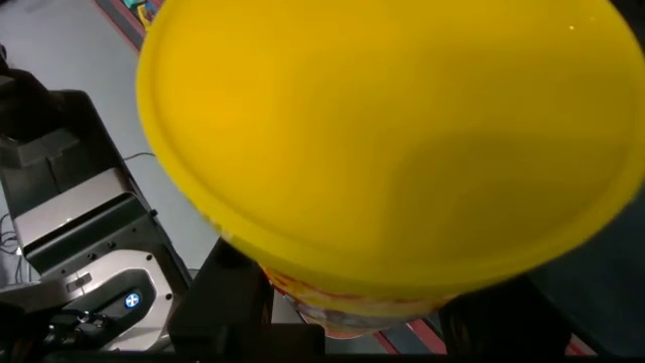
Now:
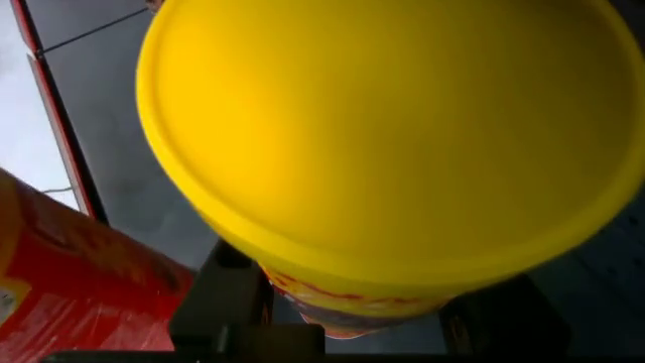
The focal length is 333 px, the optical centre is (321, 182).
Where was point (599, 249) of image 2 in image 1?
out of view
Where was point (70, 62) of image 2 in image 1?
out of view
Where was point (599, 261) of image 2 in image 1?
out of view
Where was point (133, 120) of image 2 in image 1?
out of view
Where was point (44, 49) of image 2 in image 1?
out of view
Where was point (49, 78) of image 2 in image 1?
out of view
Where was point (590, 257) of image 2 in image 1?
out of view
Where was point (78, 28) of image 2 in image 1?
out of view
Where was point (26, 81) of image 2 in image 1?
out of view
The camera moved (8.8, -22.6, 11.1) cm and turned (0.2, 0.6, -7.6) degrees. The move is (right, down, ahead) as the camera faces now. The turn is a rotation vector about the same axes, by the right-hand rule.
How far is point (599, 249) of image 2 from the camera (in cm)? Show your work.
Match in image 1: out of view, so can't triangulate
Estimated depth ≈ 22.2 cm
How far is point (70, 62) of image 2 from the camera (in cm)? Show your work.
Match in image 1: out of view, so can't triangulate
Estimated depth ≈ 37.8 cm
